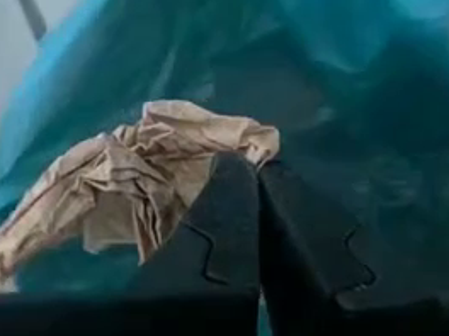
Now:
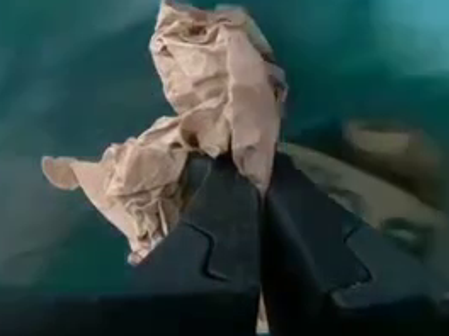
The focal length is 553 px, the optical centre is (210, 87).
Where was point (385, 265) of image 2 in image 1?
on the gripper
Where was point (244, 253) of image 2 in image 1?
on the gripper
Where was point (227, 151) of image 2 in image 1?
moved
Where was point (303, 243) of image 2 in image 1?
on the gripper
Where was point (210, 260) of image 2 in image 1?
on the gripper
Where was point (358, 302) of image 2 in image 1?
on the gripper
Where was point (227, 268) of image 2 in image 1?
on the gripper
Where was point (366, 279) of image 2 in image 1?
on the gripper
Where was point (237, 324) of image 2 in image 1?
on the gripper
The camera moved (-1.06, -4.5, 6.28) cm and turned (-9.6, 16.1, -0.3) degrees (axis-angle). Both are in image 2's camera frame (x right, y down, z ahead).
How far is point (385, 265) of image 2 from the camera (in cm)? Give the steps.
Same point in image 1: it moves with the camera, so can't triangulate
Depth by eye ≈ 6.3 cm
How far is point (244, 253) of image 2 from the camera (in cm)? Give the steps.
Same point in image 1: it moves with the camera, so can't triangulate
Depth by eye ≈ 6.6 cm
